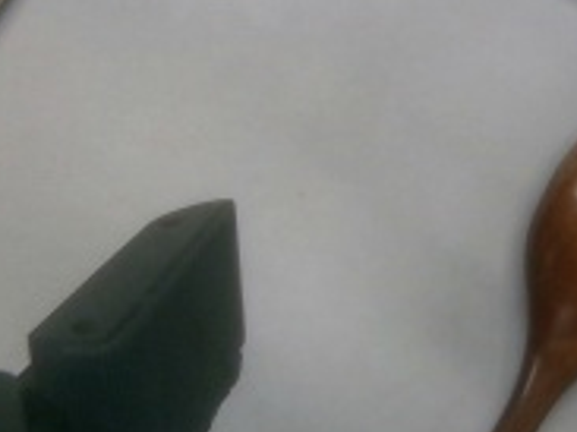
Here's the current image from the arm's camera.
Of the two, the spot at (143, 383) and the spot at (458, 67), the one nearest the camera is the spot at (143, 383).
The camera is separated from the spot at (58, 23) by 195 millimetres.
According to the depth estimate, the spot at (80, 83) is 191 millimetres from the camera.
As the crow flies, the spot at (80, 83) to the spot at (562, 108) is 125 millimetres.
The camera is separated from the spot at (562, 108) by 164 millimetres.
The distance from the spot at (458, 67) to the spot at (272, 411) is 97 millimetres.
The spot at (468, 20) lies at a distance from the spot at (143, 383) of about 134 millimetres.
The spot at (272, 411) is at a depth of 168 millimetres.
